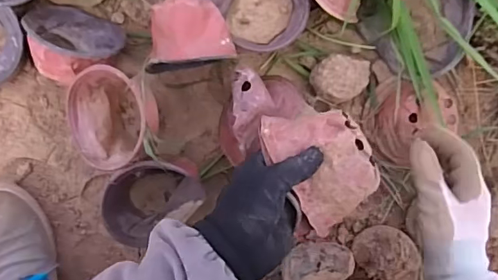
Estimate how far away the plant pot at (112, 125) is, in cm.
49.7
